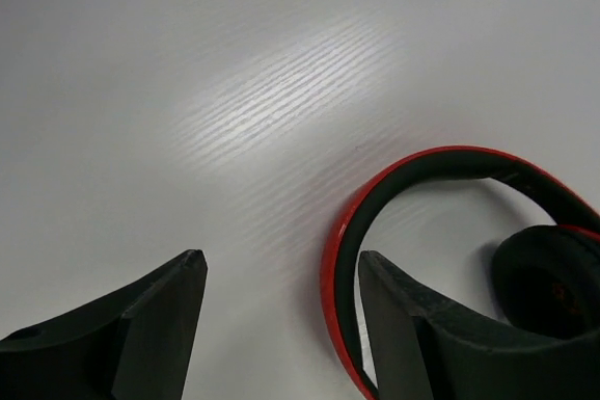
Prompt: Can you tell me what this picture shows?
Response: Two dark gripper fingers reach over a pale tabletop, with what looks like a red and black pair of headphones on the right.

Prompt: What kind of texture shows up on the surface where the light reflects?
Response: Fine parallel ridges, a bit like wood grain, show up in the reflection.

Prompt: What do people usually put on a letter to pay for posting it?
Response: A postage stamp

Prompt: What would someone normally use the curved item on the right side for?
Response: It looks like a pair of headphones, which are normally used for listening to audio.

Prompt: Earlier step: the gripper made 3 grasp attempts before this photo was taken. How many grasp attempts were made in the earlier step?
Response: 3 attempts

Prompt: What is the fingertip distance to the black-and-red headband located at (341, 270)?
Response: 77 mm

